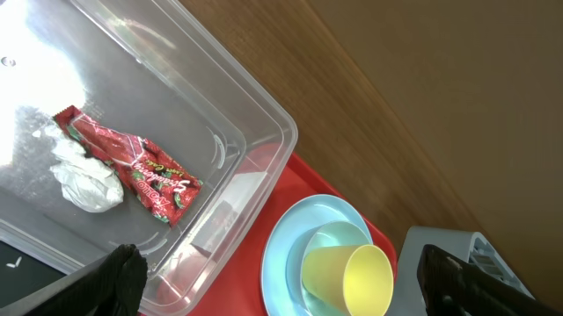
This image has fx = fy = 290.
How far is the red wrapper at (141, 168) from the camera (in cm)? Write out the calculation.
Actual size ~ 13.6 cm
Edge pixels: (69, 107), (188, 208)
Size in pixels = sqrt((188 - 69)**2 + (208 - 107)**2) = 156 px
Depth = focal length * actual size / size in pixels = 290 * 13.6 / 156 = 25.3 cm
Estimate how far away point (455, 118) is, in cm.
48.6
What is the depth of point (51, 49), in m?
0.254
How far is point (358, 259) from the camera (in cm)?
30.4
